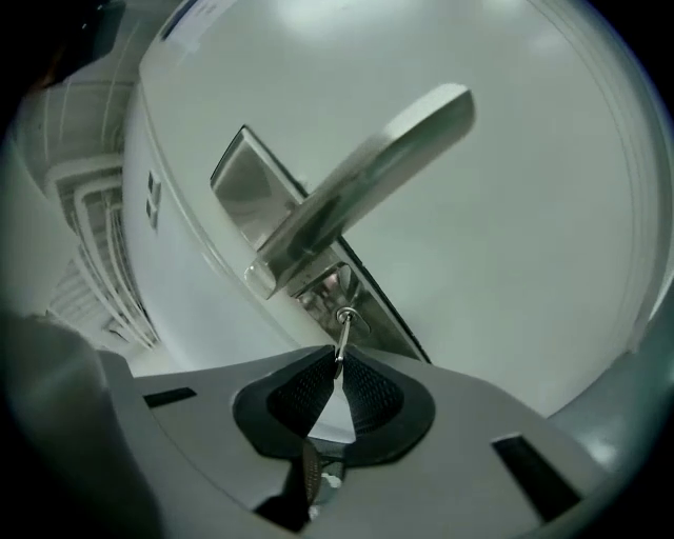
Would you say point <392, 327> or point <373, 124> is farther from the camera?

point <392, 327>

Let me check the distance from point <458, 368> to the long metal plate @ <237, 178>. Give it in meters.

0.30

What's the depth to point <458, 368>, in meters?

0.14

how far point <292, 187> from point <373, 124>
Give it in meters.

0.07

